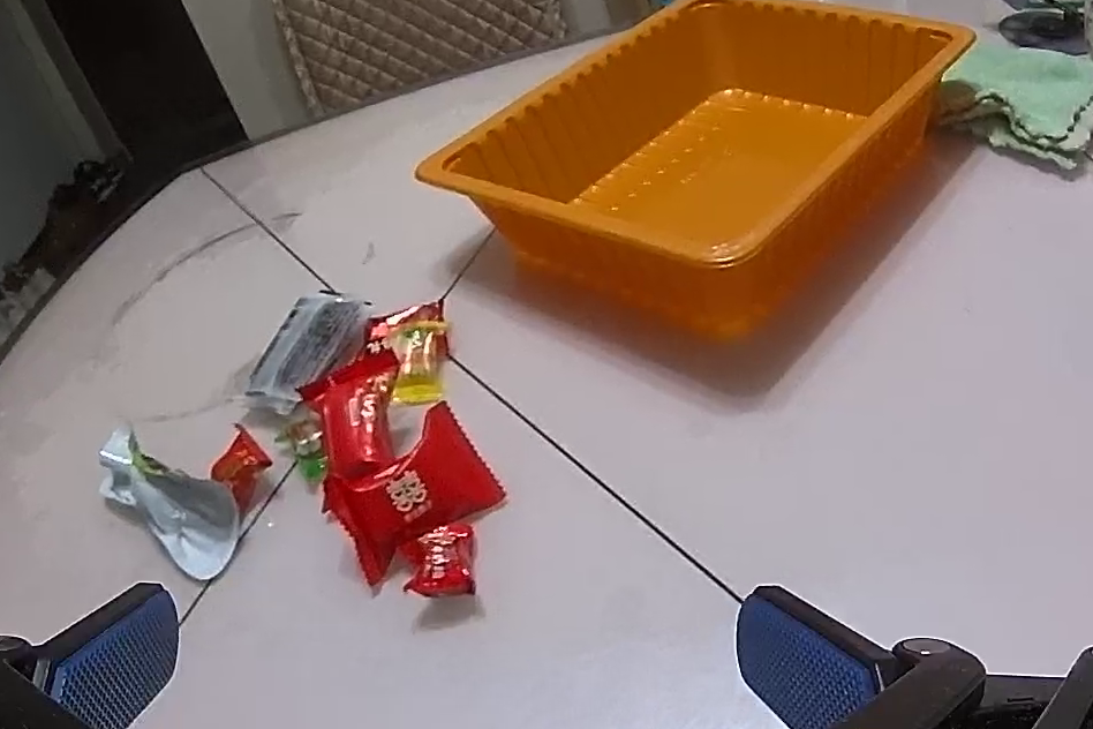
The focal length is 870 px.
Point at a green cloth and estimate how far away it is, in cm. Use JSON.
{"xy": [1025, 100], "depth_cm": 40.5}
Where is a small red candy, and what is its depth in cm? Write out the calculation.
Pixel: (443, 481)
Opposite edges: (348, 532), (474, 449)
Size in the image = √((474 - 348)² + (532 - 449)²) = 151 px
Actual size ≈ 6.2 cm
Distance from the camera = focal length · actual size / size in the image = 870 · 6.2 / 151 = 35.7 cm
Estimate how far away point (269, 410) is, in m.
0.461
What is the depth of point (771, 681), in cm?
11.8
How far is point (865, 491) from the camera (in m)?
0.302
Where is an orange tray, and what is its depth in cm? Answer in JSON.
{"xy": [699, 163], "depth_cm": 50.2}
